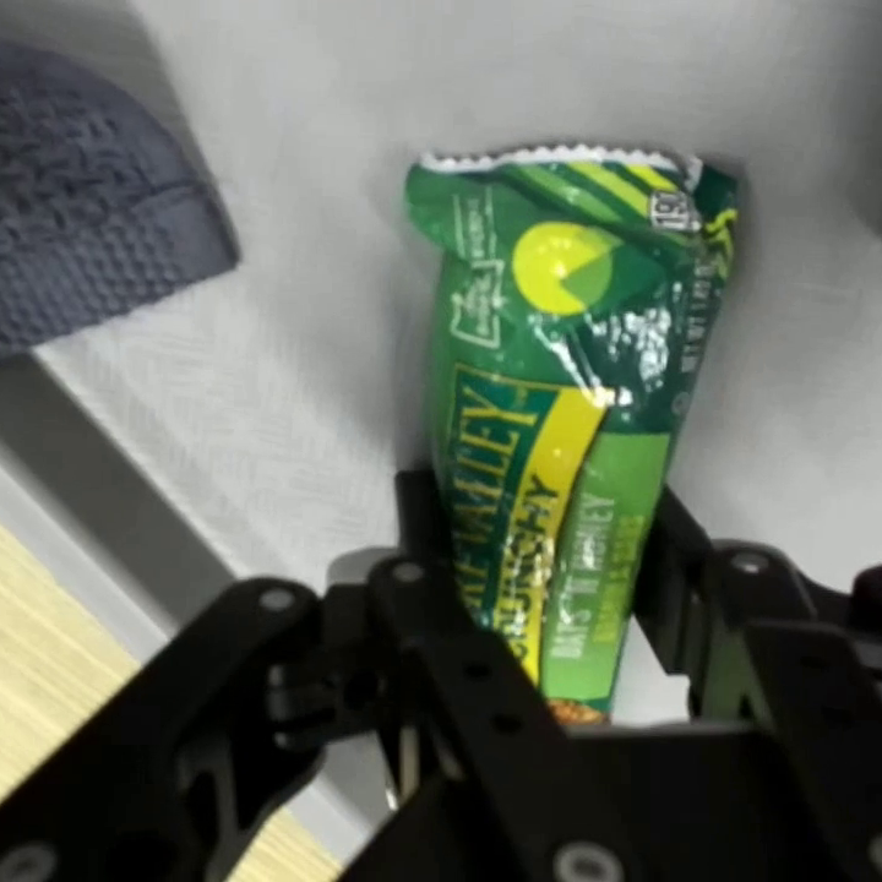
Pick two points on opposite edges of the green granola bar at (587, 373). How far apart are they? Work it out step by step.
Actual span ≈ 9.1 cm
Opposite edges: (567, 145), (616, 681)
Apparent span = √((616 - 567)² + (681 - 145)²) = 538 px
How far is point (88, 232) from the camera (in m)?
0.145
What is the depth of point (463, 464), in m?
0.146
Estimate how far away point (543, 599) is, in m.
0.150
